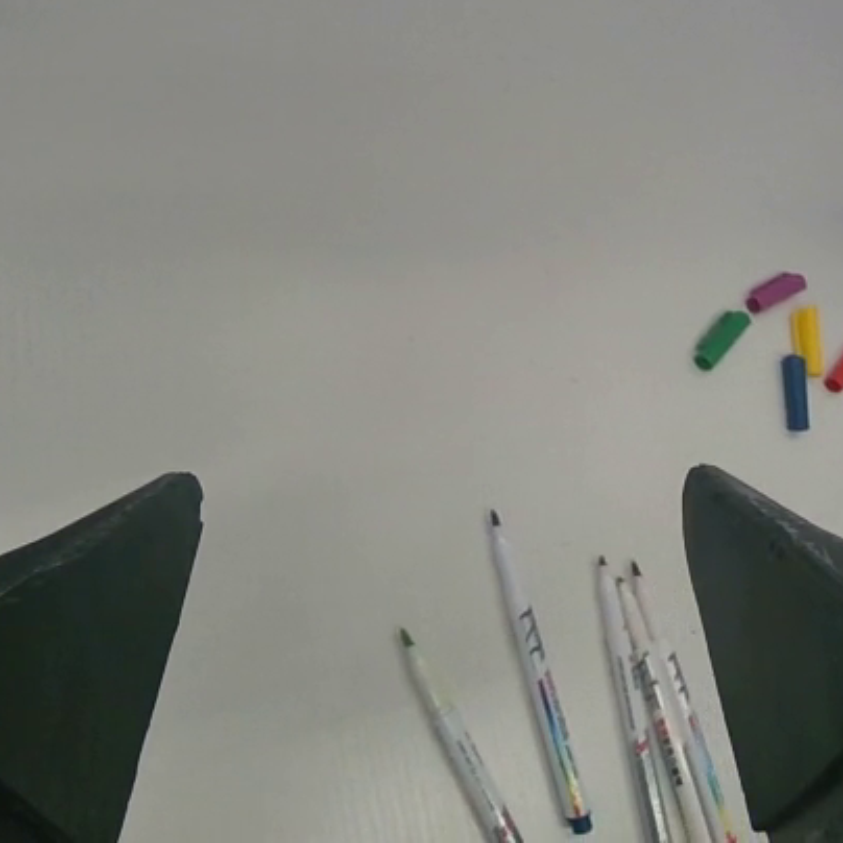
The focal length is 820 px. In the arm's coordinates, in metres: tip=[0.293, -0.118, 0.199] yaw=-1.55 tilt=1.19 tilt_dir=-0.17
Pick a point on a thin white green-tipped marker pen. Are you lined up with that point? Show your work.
Thin white green-tipped marker pen: at (693, 743)
Going straight down, the gripper lands at: (244, 549)
Offset right in the picture ≈ 0.202 m
Offset up in the picture ≈ -0.079 m
Picture right, in the arm's axes = (cos(yaw), sin(yaw)) = (cos(-1.55), sin(-1.55)) = (0.021, -1.000)
Picture up, in the arm's axes = (-sin(yaw), cos(yaw)) = (1.000, 0.021)
Move = offset right * picture right + offset up * picture up = 0.202 * (0.021, -1.000) + (-0.079) * (1.000, 0.021) = (-0.075, -0.204) m
Goal = tip + move = (0.293, -0.118) + (-0.075, -0.204) = (0.218, -0.322) m
Distance to move = sqrt((-0.075)^2 + (-0.204)^2) = 0.217 m
Lined up (within 0.02 m)? 0.217 >= 0.02, so no
